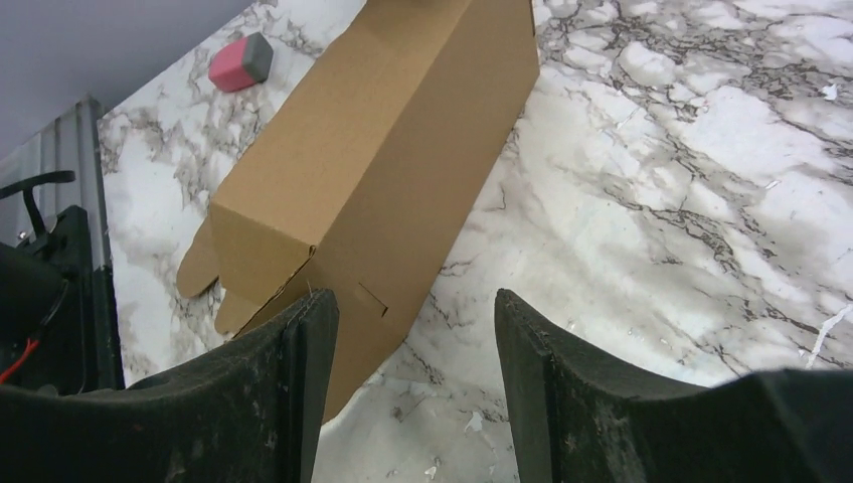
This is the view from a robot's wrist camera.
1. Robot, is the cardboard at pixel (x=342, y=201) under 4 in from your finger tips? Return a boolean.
true
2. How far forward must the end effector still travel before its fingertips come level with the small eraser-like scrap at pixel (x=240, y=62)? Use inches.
11
